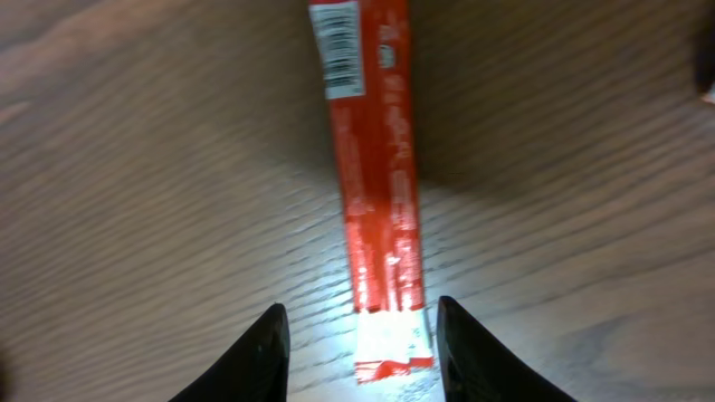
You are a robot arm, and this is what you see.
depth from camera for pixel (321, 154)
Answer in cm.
approximately 14.3 cm
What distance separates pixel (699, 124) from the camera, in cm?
approximately 12.5 cm
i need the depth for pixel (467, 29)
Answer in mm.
approximately 127 mm
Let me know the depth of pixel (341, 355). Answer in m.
approximately 0.161 m
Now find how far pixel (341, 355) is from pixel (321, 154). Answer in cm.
approximately 8.9 cm
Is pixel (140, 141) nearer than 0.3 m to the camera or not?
yep
